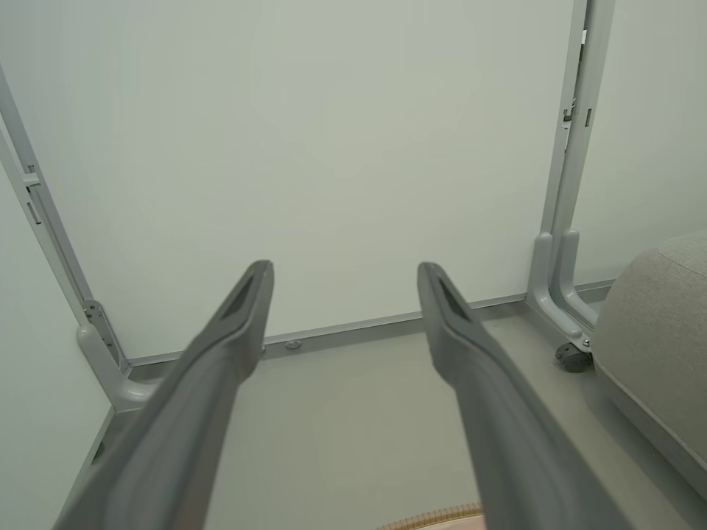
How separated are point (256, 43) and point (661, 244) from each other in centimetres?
67.1

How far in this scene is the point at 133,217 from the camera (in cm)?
59.4

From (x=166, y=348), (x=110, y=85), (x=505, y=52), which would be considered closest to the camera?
(x=110, y=85)

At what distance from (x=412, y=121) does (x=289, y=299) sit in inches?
16.07

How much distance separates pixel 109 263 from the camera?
0.619 metres

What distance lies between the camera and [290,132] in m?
0.591

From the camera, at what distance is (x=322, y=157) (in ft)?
2.035

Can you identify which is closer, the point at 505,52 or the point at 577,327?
the point at 505,52

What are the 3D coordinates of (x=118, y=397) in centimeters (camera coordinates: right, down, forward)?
(-40.3, 23.0, 60.1)

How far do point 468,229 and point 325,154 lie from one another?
0.330m

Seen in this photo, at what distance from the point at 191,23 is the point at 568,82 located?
0.643 meters

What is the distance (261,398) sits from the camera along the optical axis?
716mm

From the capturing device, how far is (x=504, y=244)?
78.3 cm

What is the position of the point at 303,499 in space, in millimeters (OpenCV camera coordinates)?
(-74, 354, 546)

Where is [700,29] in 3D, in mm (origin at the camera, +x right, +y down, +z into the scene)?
(647, -437, 648)

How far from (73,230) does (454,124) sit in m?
0.686

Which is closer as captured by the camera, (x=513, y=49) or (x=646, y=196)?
(x=513, y=49)

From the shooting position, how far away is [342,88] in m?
0.578

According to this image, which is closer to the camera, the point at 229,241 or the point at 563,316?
the point at 229,241

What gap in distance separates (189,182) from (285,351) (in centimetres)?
43.4

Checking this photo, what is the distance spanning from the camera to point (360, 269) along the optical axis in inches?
29.04

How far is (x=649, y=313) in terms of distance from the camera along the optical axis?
19.86 inches

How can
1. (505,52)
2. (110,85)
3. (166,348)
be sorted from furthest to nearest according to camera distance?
1. (166,348)
2. (505,52)
3. (110,85)
